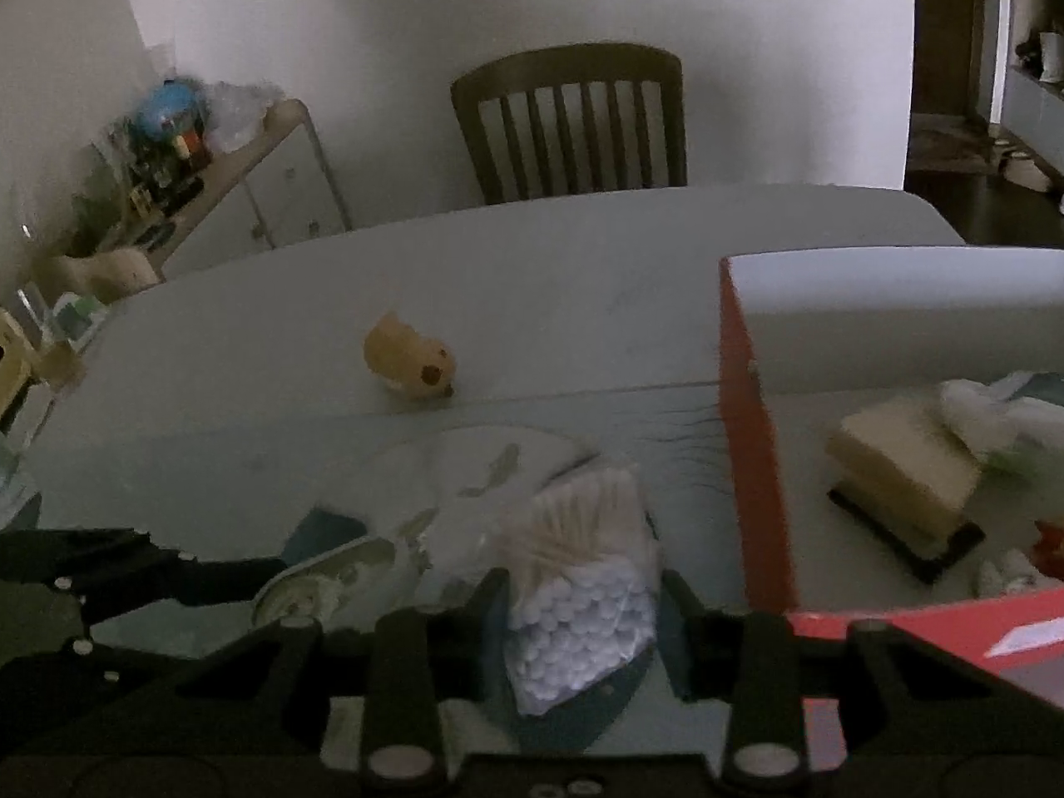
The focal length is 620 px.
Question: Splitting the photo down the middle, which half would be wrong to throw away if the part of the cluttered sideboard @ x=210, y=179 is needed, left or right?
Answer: Left.

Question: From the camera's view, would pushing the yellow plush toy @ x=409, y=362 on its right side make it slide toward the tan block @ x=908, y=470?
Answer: No.

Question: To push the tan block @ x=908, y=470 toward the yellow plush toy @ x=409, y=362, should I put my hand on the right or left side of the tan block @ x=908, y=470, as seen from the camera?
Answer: Right.

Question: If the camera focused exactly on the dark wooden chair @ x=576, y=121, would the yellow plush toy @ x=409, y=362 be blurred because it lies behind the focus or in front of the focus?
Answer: In front of the focus.

